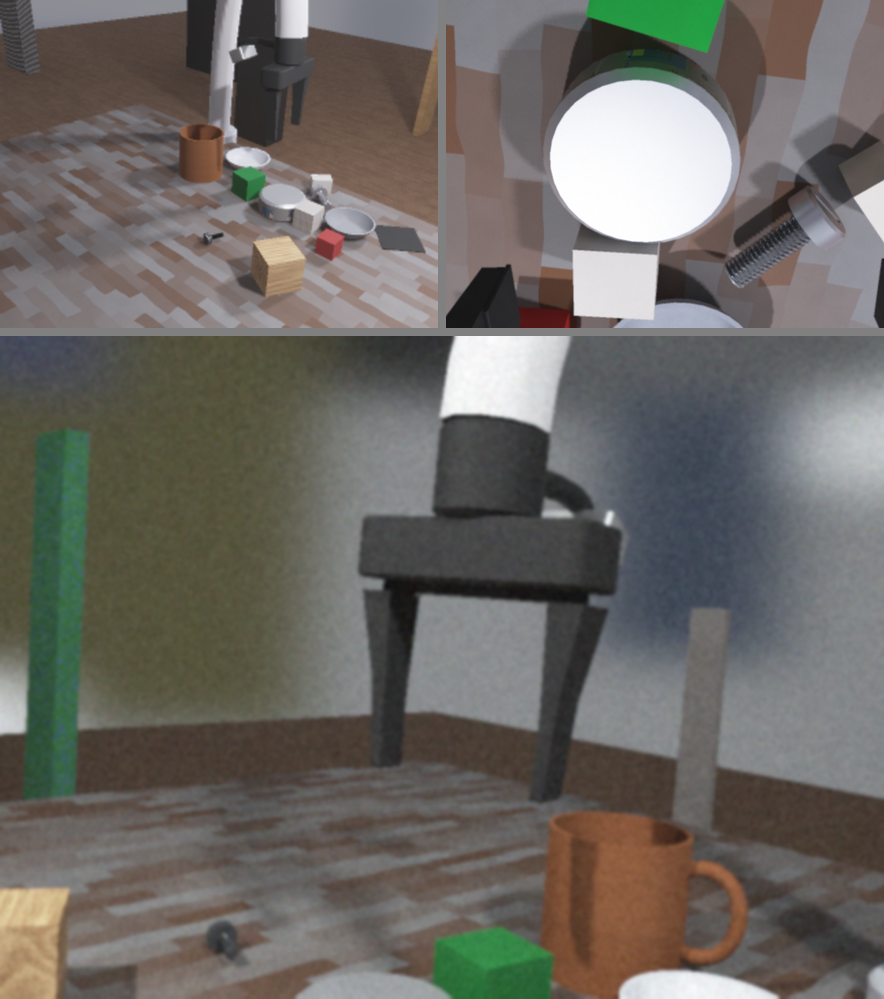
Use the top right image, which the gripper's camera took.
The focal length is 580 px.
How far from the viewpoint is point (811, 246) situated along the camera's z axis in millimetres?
306

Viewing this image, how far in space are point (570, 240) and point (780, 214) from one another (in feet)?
0.36

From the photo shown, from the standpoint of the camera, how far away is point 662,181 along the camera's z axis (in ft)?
0.83

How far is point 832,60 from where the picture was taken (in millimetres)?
260

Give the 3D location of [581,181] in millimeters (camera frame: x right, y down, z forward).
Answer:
(-36, 7, 254)

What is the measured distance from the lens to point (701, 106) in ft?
0.77

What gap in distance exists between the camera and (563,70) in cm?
26.8

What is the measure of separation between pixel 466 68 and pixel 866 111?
0.19 meters

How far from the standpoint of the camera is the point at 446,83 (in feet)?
0.90

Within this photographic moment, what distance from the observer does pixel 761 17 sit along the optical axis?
253mm

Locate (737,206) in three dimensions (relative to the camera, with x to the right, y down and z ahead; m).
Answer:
(0.037, 0.022, 0.297)

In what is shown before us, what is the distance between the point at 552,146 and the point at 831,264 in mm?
163

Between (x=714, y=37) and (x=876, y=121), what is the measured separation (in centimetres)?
8.7

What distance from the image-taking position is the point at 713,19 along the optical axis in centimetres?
20.9

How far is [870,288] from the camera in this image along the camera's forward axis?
0.32m

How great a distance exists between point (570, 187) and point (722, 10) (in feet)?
0.33

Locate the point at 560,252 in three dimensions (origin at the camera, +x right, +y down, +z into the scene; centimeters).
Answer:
(-5.5, 4.7, 31.4)
